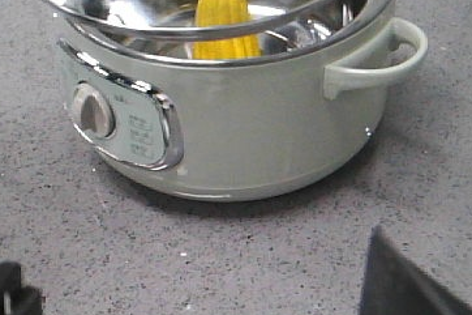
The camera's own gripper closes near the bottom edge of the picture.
Checking alignment with the yellow corn located at 223,5: does the arm go left or right?
right
How far away is the pot located at 244,128 from the hand's fingertips?
about 28.2 centimetres
How much further along its pointing direction must the tool tip go to reach the level of the yellow corn located at 223,5?
about 40.8 centimetres
